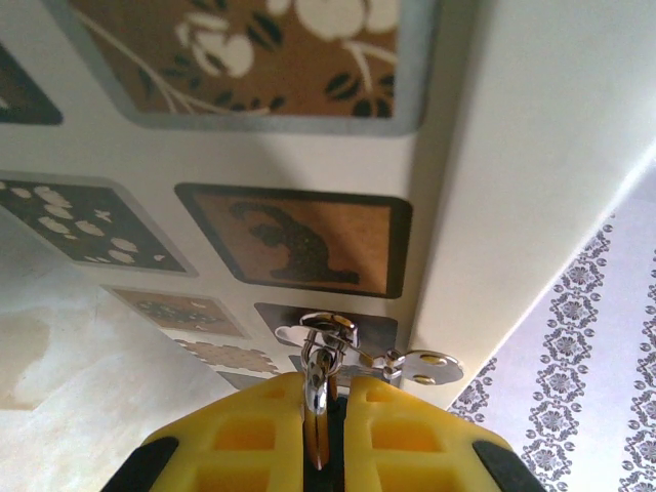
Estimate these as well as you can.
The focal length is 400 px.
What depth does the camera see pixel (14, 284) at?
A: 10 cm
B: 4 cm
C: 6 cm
A

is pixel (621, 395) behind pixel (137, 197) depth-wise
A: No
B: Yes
B

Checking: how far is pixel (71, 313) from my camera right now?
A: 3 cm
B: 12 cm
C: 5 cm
B

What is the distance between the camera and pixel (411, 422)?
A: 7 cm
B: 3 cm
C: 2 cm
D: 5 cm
A

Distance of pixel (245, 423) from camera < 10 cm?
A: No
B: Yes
B

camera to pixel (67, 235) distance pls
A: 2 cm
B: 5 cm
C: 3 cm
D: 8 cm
D

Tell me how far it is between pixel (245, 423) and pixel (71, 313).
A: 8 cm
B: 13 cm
A

